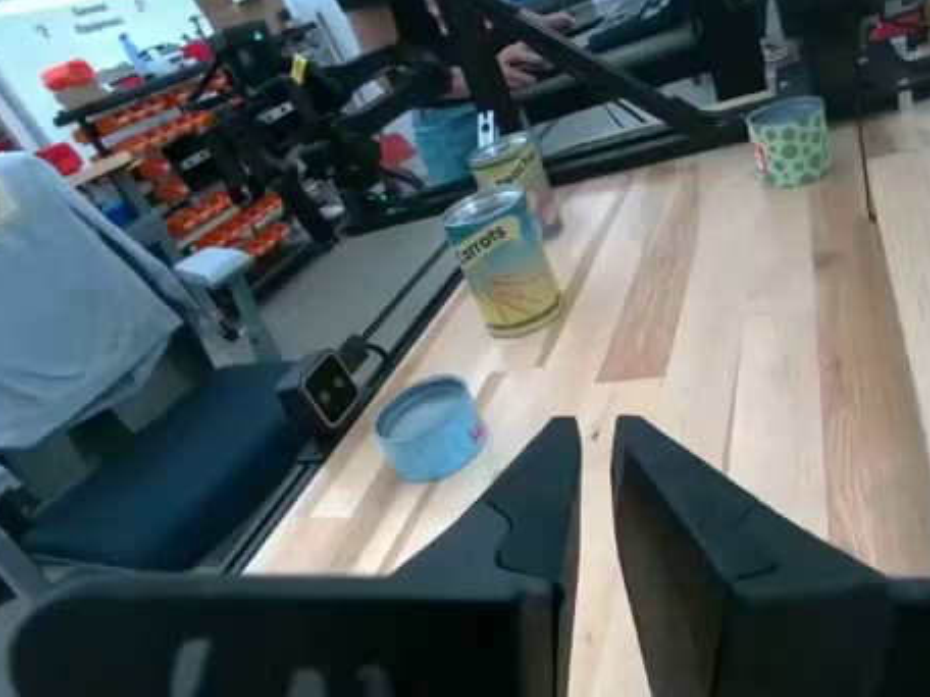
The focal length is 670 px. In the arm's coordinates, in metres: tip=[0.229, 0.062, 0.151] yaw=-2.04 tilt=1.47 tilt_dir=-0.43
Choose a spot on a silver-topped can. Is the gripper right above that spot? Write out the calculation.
Silver-topped can: at (492, 229)
Going straight down, the gripper lands: below the image
Offset right in the image: about -0.067 m
Offset up in the image: about 0.374 m
Image right, in the arm's axes = (cos(yaw), sin(yaw)) = (cos(-2.04), sin(-2.04)) = (-0.452, -0.892)
Image up, in the arm's axes = (-sin(yaw), cos(yaw)) = (0.892, -0.452)
Move = offset right * image right + offset up * image up = -0.067 * (-0.452, -0.892) + 0.374 * (0.892, -0.452) = (0.364, -0.109) m
New position = tip + move = (0.229, 0.062) + (0.364, -0.109) = (0.593, -0.047) m
Length of the move = sqrt(0.364^2 + (-0.109)^2) = 0.380 m
Lined up (within 0.02 m)? 0.380 >= 0.02, so no
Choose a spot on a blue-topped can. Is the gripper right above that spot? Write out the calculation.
Blue-topped can: at (429, 420)
Going straight down, the gripper lands: below the image
Offset right in the image: about -0.129 m
Offset up in the image: about 0.259 m
Image right, in the arm's axes = (cos(yaw), sin(yaw)) = (cos(-2.04), sin(-2.04)) = (-0.452, -0.892)
Image up, in the arm's axes = (-sin(yaw), cos(yaw)) = (0.892, -0.452)
Move = offset right * image right + offset up * image up = -0.129 * (-0.452, -0.892) + 0.259 * (0.892, -0.452) = (0.289, -0.002) m
New position = tip + move = (0.229, 0.062) + (0.289, -0.002) = (0.518, 0.060) m
Length of the move = sqrt(0.289^2 + (-0.002)^2) = 0.289 m
Lined up (within 0.02 m)? 0.289 >= 0.02, so no
